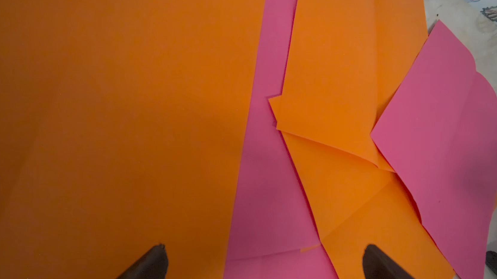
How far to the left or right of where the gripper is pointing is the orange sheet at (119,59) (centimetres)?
8.4 cm to the left, roughly.
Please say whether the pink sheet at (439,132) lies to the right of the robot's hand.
Yes.
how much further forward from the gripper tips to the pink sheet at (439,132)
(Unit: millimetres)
I'd say 147 mm.
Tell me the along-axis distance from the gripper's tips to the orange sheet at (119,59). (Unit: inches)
I'd say 2.4 in.
